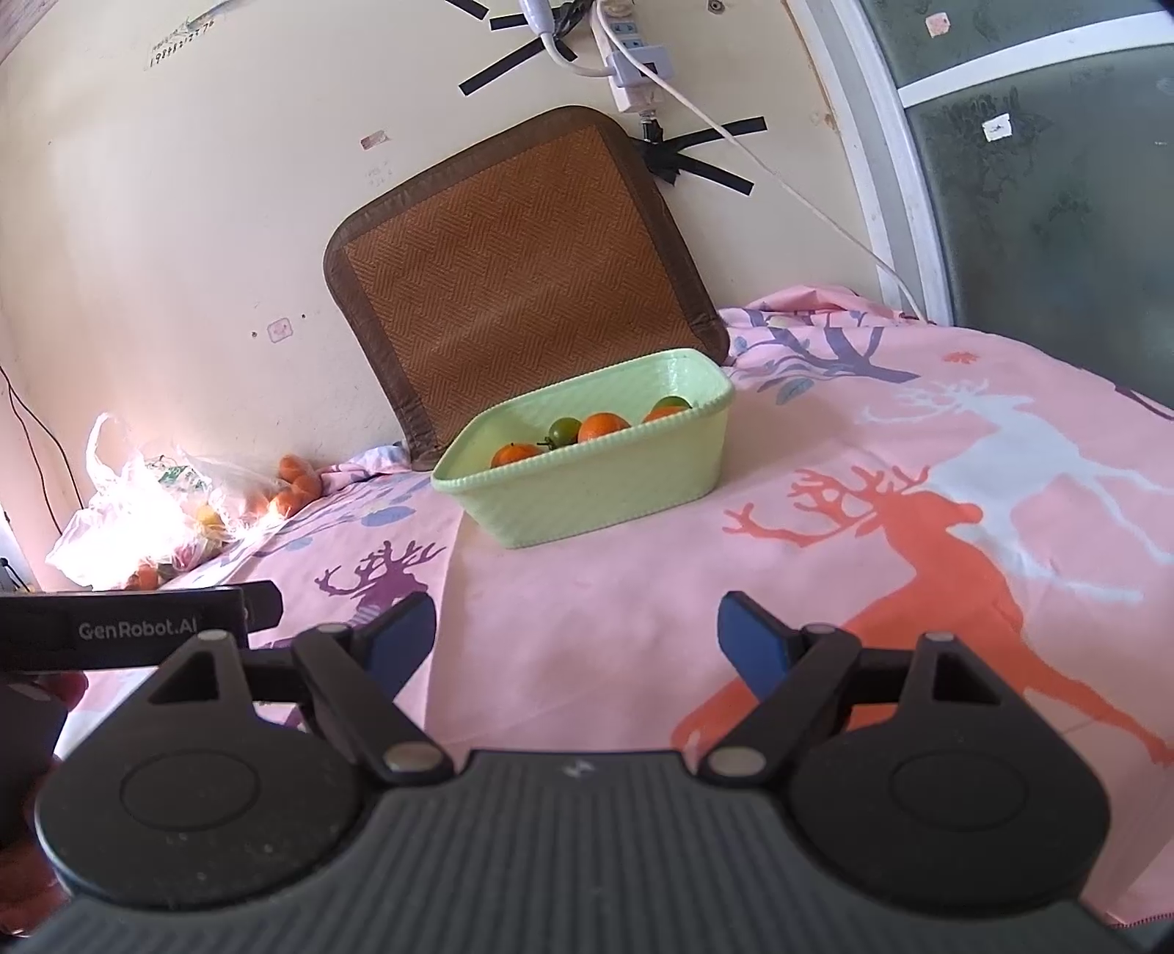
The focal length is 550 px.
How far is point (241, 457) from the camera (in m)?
0.636
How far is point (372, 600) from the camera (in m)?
0.293
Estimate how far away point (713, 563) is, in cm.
22.6
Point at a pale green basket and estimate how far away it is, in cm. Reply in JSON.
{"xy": [646, 468], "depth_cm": 26.3}
